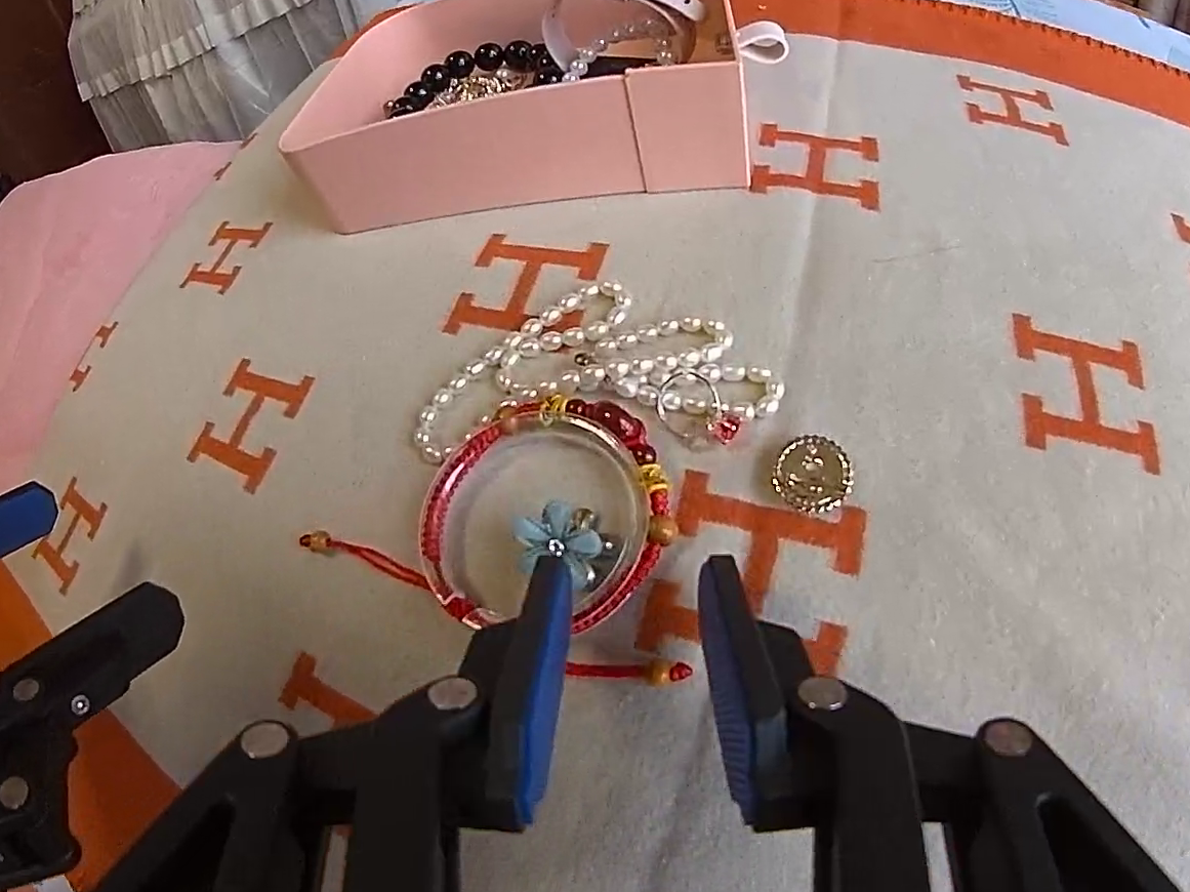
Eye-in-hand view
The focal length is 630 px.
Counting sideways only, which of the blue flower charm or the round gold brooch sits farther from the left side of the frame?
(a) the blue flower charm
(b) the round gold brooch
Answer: b
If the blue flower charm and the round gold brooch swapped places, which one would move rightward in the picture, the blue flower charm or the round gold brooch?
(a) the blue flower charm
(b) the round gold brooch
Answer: a
